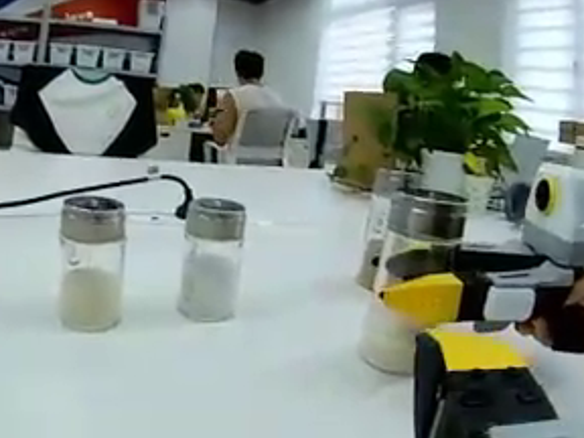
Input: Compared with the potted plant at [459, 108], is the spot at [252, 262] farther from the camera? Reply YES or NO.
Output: NO
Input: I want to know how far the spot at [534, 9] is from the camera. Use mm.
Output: 2084 mm.
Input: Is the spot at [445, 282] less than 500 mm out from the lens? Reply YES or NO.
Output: YES
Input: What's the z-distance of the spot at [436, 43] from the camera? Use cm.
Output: I'd say 280.9 cm.
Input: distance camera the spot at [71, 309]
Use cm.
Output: Roughly 26.2 cm from the viewpoint.
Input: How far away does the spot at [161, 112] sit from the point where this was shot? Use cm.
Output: Somewhere near 277.0 cm.
